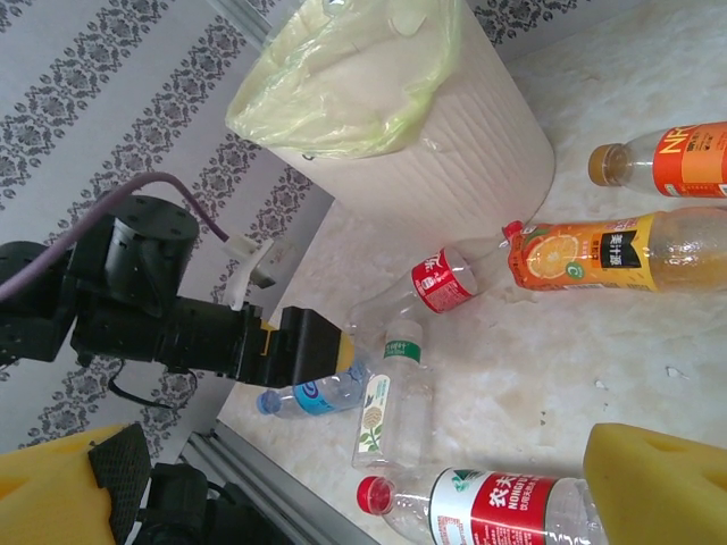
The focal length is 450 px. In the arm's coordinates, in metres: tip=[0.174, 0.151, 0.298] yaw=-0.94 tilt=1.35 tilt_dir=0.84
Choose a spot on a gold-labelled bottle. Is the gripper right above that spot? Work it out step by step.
Gold-labelled bottle: at (679, 161)
Going straight down, the gripper lands: below the image
Offset right in the image ≈ 0.126 m
Offset up in the image ≈ 0.269 m
Image right, in the arm's axes = (cos(yaw), sin(yaw)) = (cos(-0.94), sin(-0.94)) = (0.590, -0.808)
Image up, in the arm's axes = (-sin(yaw), cos(yaw)) = (0.808, 0.590)
Move = offset right · image right + offset up · image up = 0.126 · (0.590, -0.808) + 0.269 · (0.808, 0.590) = (0.292, 0.057) m
Goal = tip + move = (0.174, 0.151) + (0.292, 0.057) = (0.466, 0.208) m
Distance to move = √(0.292² + 0.057²) = 0.298 m
Lined up (within 0.02 m)? 0.298 ≥ 0.02, so no
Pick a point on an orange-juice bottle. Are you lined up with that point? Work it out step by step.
Orange-juice bottle: at (662, 250)
Going straight down, the gripper lands: below the image
Offset right in the image ≈ 0.078 m
Offset up in the image ≈ 0.200 m
Image right, in the arm's axes = (cos(yaw), sin(yaw)) = (cos(-0.94), sin(-0.94)) = (0.590, -0.808)
Image up, in the arm's axes = (-sin(yaw), cos(yaw)) = (0.808, 0.590)
Move = offset right · image right + offset up · image up = 0.078 · (0.590, -0.808) + 0.200 · (0.808, 0.590) = (0.208, 0.055) m
Goal = tip + move = (0.174, 0.151) + (0.208, 0.055) = (0.382, 0.206) m
Distance to move = √(0.208² + 0.055²) = 0.215 m
Lined up (within 0.02 m)? 0.215 ≥ 0.02, so no
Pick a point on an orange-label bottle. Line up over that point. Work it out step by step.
Orange-label bottle: at (566, 256)
Going straight down, the gripper lands: below the image
Offset right in the image ≈ 0.019 m
Offset up in the image ≈ 0.240 m
Image right, in the arm's axes = (cos(yaw), sin(yaw)) = (cos(-0.94), sin(-0.94)) = (0.590, -0.808)
Image up, in the arm's axes = (-sin(yaw), cos(yaw)) = (0.808, 0.590)
Move = offset right · image right + offset up · image up = 0.019 · (0.590, -0.808) + 0.240 · (0.808, 0.590) = (0.205, 0.126) m
Goal = tip + move = (0.174, 0.151) + (0.205, 0.126) = (0.379, 0.277) m
Distance to move = √(0.205² + 0.126²) = 0.241 m
Already lined up (within 0.02 m)? 0.241 ≥ 0.02, so no
